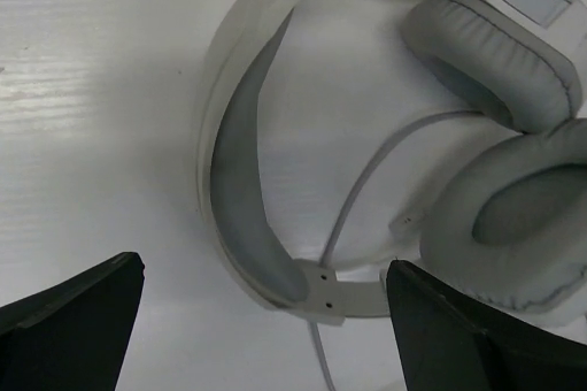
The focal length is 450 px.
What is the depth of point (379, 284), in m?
0.279
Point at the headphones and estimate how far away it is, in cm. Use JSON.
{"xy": [537, 231], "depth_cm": 19.9}
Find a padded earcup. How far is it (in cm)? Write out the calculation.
Position in the image: (485, 56)
Edge pixels: (414, 9), (573, 117)
Span in the image = sqrt((573 - 414)^2 + (117 - 9)^2) = 192 px
True span: about 8.9 cm
Depth = focal length * true span / span in the image = 450 * 8.9 / 192 = 20.9 cm
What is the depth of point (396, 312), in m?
0.136
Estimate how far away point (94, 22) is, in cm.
20.6
